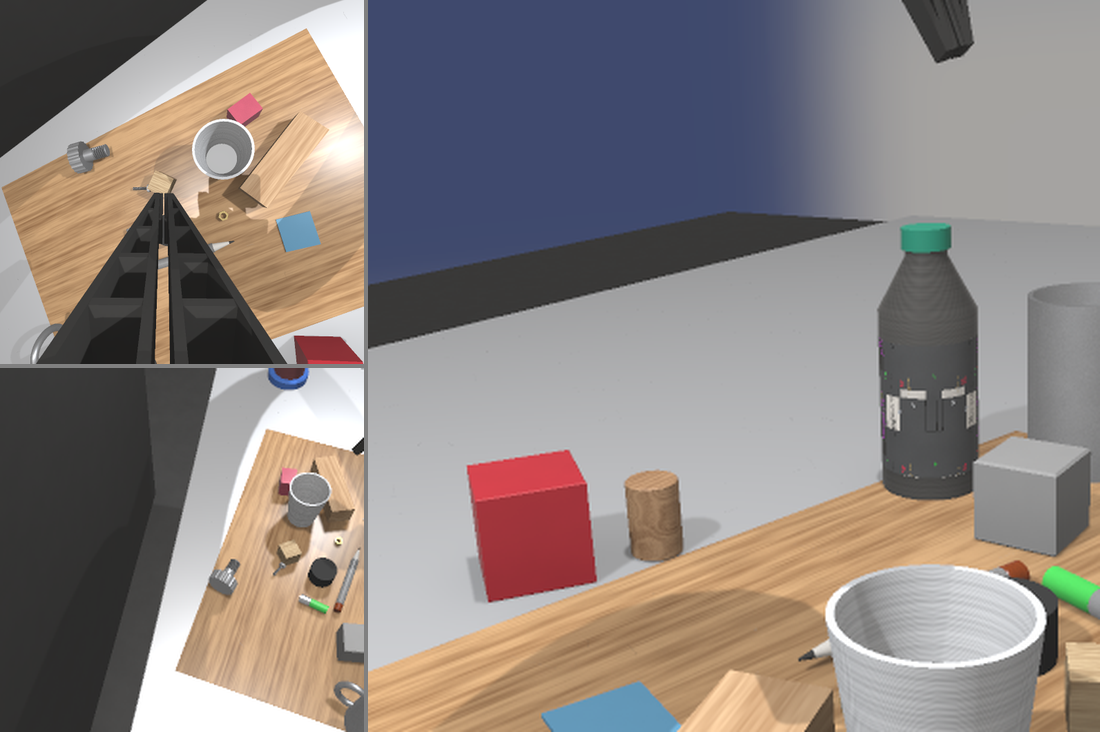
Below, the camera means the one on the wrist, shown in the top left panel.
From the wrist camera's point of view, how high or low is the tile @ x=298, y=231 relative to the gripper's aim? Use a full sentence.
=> In the gripper frame, the vertical correction needed to align with the tile @ x=298, y=231 is 12.4 cm down.
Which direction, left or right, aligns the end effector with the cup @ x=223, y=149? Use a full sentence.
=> With the gripper as reference, the cup @ x=223, y=149 sits to the right.
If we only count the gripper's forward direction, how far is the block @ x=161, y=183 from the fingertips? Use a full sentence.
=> Along where the gripper points, the separation between its tips and the block @ x=161, y=183 is 23.5 cm.
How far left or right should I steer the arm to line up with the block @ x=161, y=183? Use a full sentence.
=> The side offset from the fingertips to the block @ x=161, y=183 works out to 0.4 cm to the left.
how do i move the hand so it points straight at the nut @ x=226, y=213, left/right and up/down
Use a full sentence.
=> The sideways and vertical offset from the gripper's axis to the nut @ x=226, y=213 is 9.1 cm to the right and 10.6 cm down.
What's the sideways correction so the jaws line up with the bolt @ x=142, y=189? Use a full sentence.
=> The left/right gap between the gripper fingers and the bolt @ x=142, y=189 measures 3.5 cm to the left.
